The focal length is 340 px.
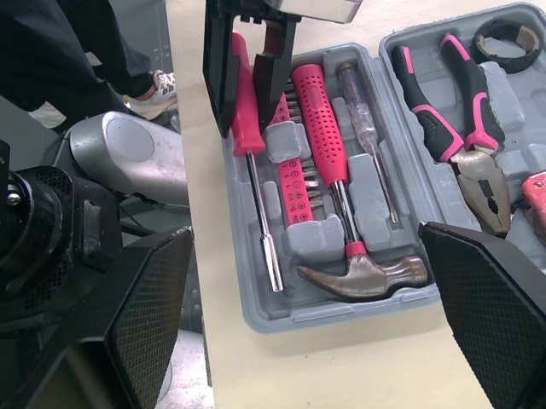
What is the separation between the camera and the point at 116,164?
349 mm

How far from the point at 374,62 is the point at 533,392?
0.24 meters

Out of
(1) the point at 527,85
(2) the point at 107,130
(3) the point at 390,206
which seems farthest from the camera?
(2) the point at 107,130

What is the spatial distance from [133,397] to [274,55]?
19.0cm

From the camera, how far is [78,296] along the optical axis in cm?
26.4

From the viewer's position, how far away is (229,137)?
0.23 m

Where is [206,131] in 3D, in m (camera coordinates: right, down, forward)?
(-0.055, -0.059, 0.271)

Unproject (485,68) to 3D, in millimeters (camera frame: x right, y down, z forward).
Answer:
(152, -98, 239)

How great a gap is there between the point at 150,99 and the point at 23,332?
0.97 m

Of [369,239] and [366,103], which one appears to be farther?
[366,103]

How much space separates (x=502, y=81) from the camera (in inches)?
9.19

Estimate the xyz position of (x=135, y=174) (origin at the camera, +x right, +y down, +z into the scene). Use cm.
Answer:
(-15.3, -3.3, 36.6)

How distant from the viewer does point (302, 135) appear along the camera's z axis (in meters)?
0.24

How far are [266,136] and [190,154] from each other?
66 mm

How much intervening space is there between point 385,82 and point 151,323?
0.24 metres

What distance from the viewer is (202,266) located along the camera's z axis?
0.748ft

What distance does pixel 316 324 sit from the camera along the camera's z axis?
19.1cm

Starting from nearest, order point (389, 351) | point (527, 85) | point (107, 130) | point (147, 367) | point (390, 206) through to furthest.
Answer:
1. point (147, 367)
2. point (389, 351)
3. point (390, 206)
4. point (527, 85)
5. point (107, 130)

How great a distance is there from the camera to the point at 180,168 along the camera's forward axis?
413 mm

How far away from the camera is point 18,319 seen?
24.9 centimetres

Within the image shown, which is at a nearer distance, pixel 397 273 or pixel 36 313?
pixel 397 273

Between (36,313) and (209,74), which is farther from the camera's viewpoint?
(36,313)

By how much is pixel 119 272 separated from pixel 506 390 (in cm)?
8.0
